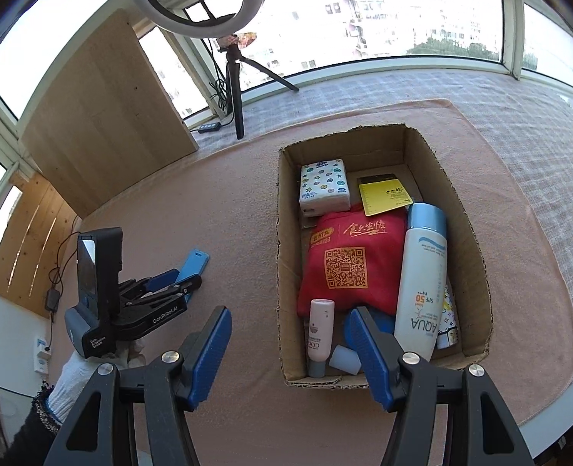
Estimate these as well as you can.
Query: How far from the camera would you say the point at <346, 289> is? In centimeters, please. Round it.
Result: It's about 18 centimeters away.
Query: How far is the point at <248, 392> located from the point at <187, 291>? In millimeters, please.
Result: My estimate is 140 millimeters.
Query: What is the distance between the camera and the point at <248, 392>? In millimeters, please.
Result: 205 millimeters from the camera.
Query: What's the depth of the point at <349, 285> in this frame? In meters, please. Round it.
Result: Around 0.18 meters.
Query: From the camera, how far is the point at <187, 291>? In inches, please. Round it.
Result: Maybe 11 inches.
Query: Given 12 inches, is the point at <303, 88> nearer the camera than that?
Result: No
